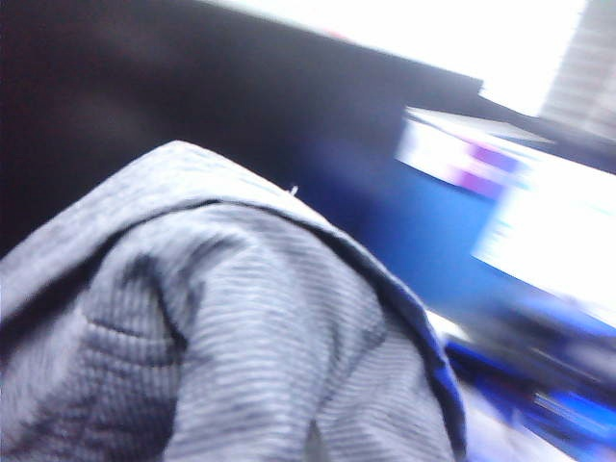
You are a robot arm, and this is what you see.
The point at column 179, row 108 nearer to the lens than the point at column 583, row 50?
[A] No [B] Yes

[B] Yes

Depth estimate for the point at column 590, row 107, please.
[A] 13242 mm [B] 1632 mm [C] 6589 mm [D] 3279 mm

[B] 1632 mm

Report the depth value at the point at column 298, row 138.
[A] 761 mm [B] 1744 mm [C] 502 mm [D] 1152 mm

[C] 502 mm

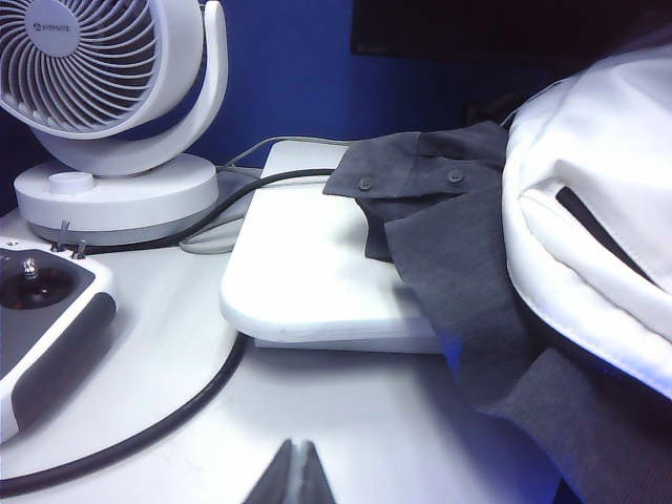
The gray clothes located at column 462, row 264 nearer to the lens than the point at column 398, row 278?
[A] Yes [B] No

[A] Yes

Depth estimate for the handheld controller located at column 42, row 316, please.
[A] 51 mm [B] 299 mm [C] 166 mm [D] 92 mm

[B] 299 mm

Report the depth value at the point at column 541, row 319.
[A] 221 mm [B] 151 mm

[A] 221 mm

